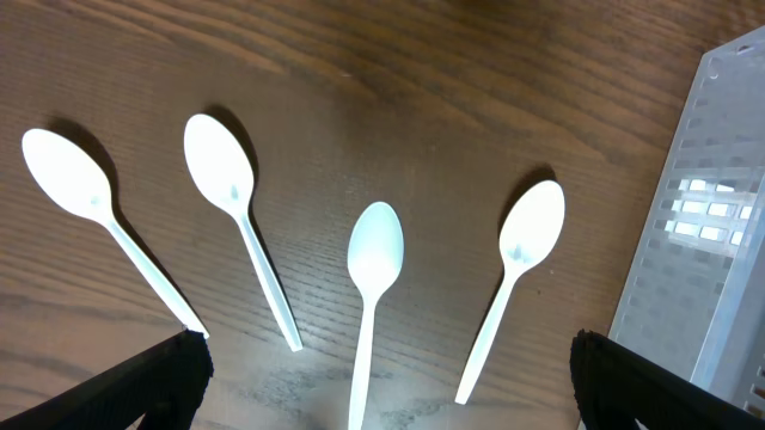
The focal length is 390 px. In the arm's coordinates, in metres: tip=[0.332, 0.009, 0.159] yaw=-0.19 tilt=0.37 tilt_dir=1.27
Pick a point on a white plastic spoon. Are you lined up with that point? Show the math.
White plastic spoon: at (375, 246)
Where the gripper would land: (372, 245)
Offset right in the image ≈ 0.001 m
Offset up in the image ≈ -0.001 m
Image right, in the arm's axes = (cos(yaw), sin(yaw)) = (cos(-0.19), sin(-0.19)) = (0.982, -0.189)
Image up, in the arm's axes = (-sin(yaw), cos(yaw)) = (0.189, 0.982)
Move = offset right * image right + offset up * image up = 0.001 * (0.982, -0.189) + (-0.001) * (0.189, 0.982) = (0.001, -0.001) m
Goal = tip + move = (0.332, 0.009) + (0.001, -0.001) = (0.333, 0.008) m
Length of the move = sqrt(0.001^2 + (-0.001)^2) = 0.001 m
Lined up (within 0.02 m)? 0.001 < 0.02, so yes
